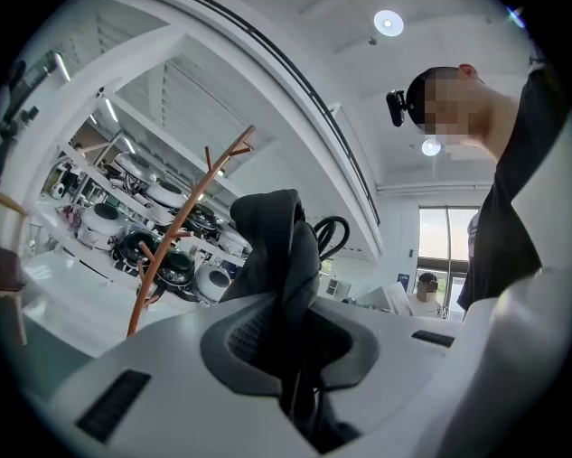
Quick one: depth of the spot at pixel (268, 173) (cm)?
230.6 centimeters.
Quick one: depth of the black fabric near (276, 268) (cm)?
10.1 centimeters.
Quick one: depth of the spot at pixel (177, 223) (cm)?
41.9 centimeters.
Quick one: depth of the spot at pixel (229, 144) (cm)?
202.4 centimeters.
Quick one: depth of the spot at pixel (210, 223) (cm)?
95.8 centimeters.
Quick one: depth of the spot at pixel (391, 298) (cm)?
14.7 centimeters.
